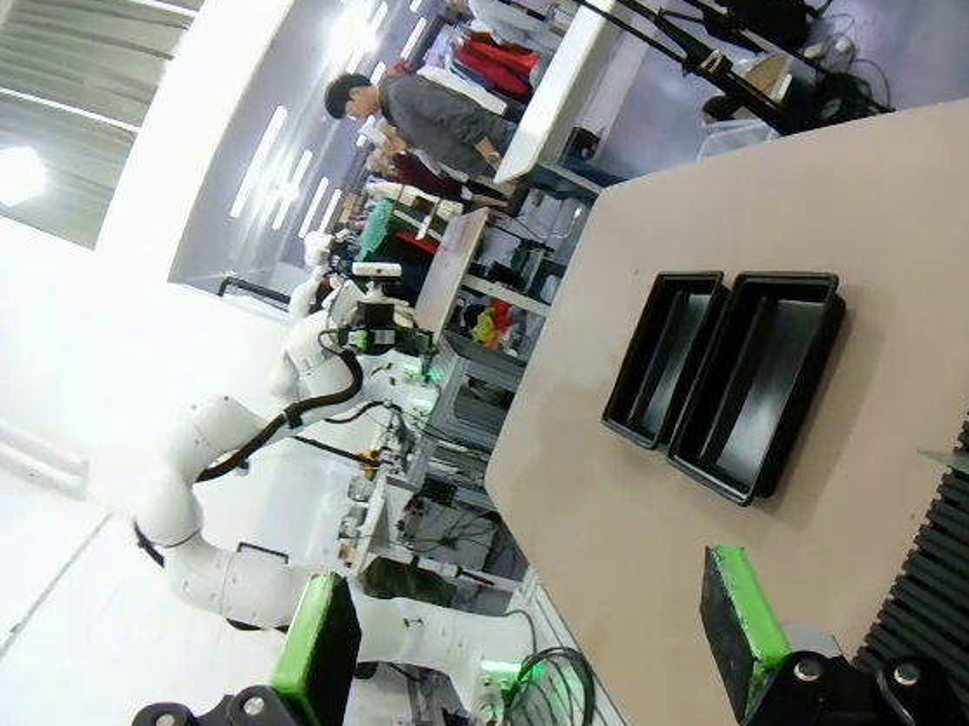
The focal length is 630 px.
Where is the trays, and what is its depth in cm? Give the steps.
Pixel: (758, 386)
Opposite edges: (716, 488), (797, 274)
Apparent span = √((797 - 716)² + (488 - 274)²) = 229 px
Real span ≈ 19.0 cm
Depth = focal length × real span / apparent span = 630 × 19.0 / 229 = 52.3 cm
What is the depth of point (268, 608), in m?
0.896
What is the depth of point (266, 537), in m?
2.453
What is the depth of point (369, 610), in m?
0.950
